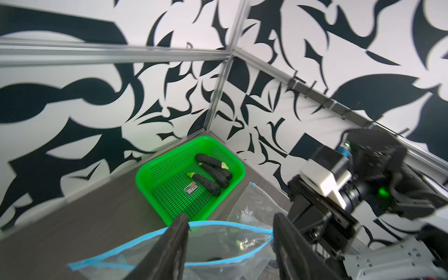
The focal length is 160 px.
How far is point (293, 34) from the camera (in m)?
0.60
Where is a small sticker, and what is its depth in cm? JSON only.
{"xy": [192, 188], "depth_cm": 61.5}
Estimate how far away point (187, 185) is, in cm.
61.9
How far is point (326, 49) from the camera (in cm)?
56.0
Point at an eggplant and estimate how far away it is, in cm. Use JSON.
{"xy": [204, 159], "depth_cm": 68.7}
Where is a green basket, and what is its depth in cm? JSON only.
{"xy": [162, 180], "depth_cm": 58.7}
